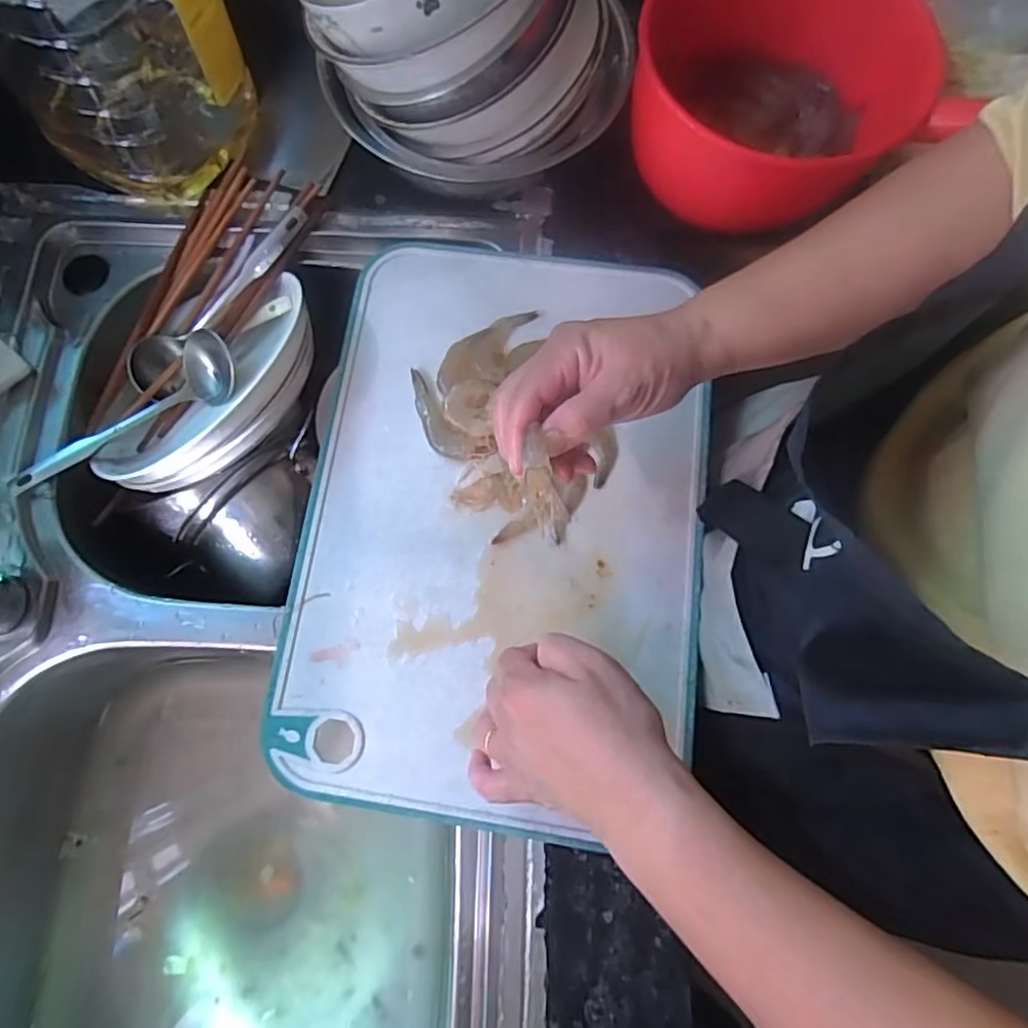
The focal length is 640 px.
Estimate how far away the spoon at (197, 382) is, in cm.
48.5
